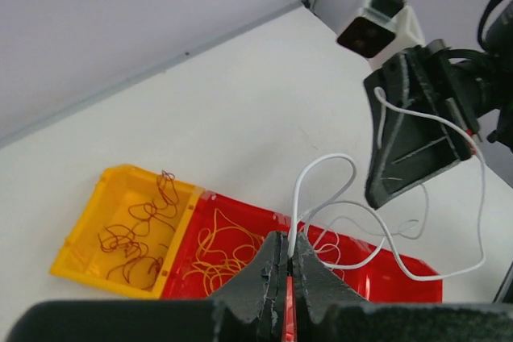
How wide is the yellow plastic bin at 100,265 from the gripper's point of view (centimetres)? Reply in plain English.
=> Side to side, the width of the yellow plastic bin at 100,265 is about 12.0 centimetres.
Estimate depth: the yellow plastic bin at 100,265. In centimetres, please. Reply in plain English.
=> The yellow plastic bin at 100,265 has a depth from the camera of 45.1 centimetres.
